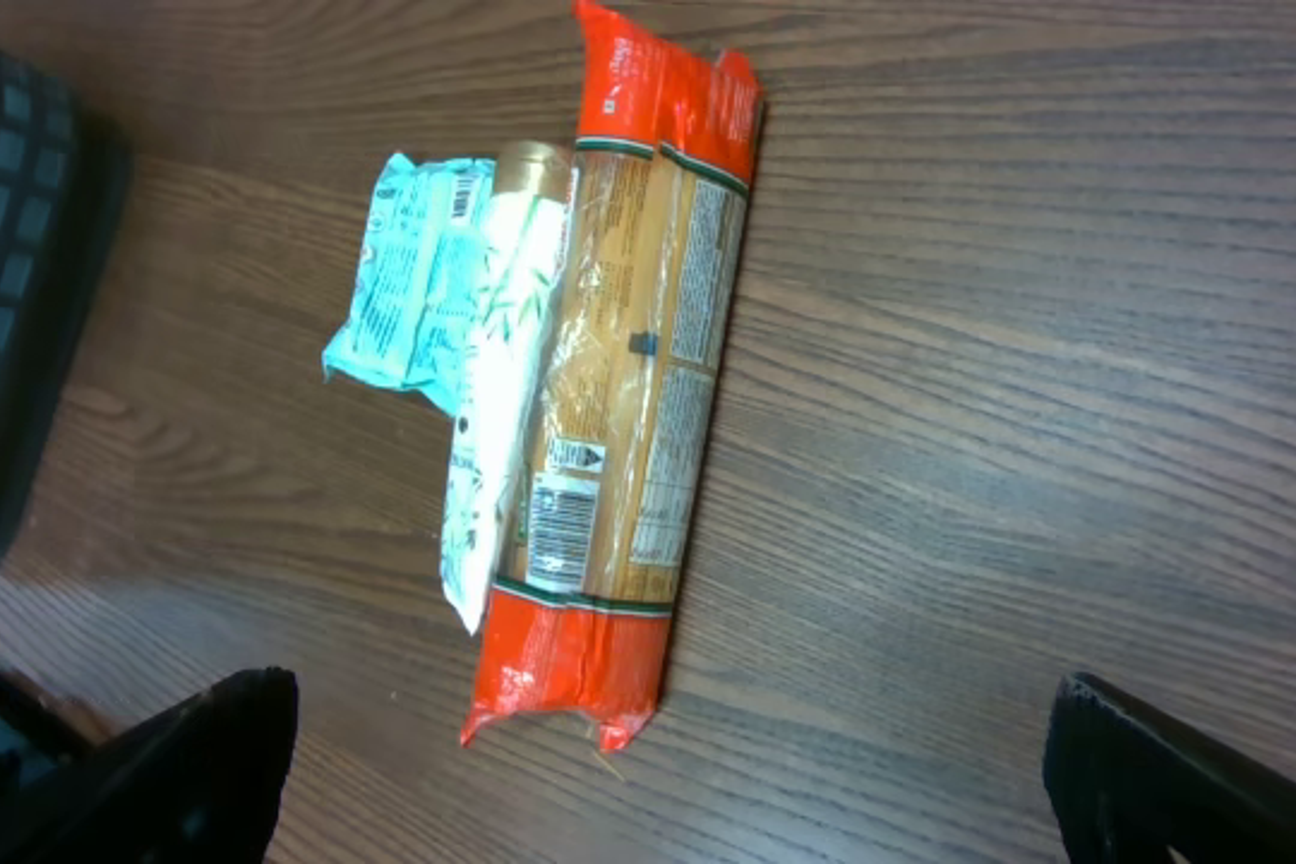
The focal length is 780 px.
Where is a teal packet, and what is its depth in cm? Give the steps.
Location: (397, 344)
Edges: (389, 386), (428, 164)
Apparent span = √((428 − 389)² + (386 − 164)²) = 225 px
Physical span ≈ 11.7 cm
Distance = focal length × physical span ÷ apparent span = 780 × 11.7 ÷ 225 = 40.6 cm
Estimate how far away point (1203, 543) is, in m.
0.27
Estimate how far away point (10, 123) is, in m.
0.45
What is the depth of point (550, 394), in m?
0.31
